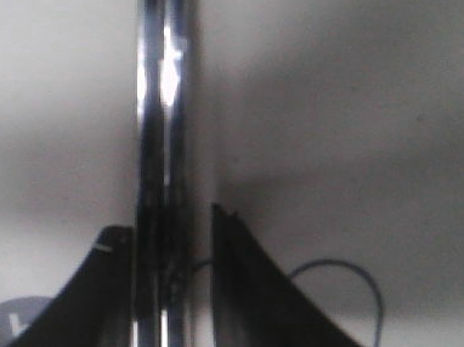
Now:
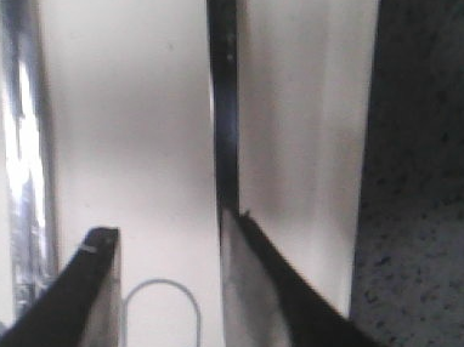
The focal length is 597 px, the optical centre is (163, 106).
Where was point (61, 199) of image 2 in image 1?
[200, 152]
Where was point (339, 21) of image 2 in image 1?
out of view
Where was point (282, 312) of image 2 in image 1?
on the gripper
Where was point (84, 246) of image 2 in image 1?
on the gripper
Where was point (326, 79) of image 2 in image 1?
out of view
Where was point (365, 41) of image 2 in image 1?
out of view
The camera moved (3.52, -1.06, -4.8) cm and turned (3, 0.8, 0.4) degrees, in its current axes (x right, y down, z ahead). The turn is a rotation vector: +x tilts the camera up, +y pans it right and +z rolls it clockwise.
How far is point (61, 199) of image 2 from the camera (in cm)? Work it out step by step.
In image 1: (200, 152)
Lens distortion: small
Corrected for the turn = (200, 152) rotated by (-3, -0.8, -0.4) degrees = (192, 183)
Parallax in x = 192 - 61 = 131 px
Pixels from centre = 192 - 163 = 29 px
Depth = (focal length · move right - pixels from centre · move ahead) / parallax = (597 · 3.52 - 29 · (-4.8)) / 131 = (2101.44 - (-139.2)) / 131 = 2240.64 / 131 = 17.1 cm
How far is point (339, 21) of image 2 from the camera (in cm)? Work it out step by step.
In image 1: out of view, so can't triangulate
Depth ≈ 15.4 cm
